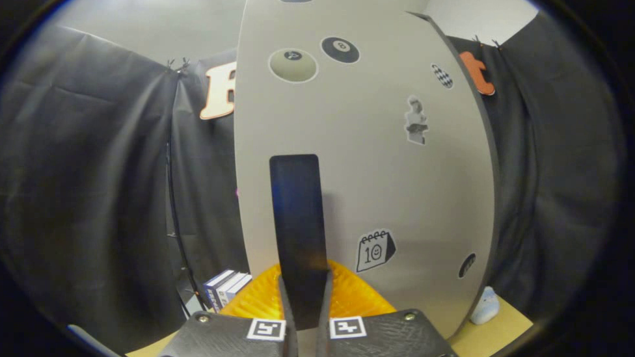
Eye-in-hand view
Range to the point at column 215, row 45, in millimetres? about 809 millimetres
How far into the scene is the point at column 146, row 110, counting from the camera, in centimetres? about 65.6 centimetres
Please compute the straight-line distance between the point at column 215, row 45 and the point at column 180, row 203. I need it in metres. about 0.924 metres
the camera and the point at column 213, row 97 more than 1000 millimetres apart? no
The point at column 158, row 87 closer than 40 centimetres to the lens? no
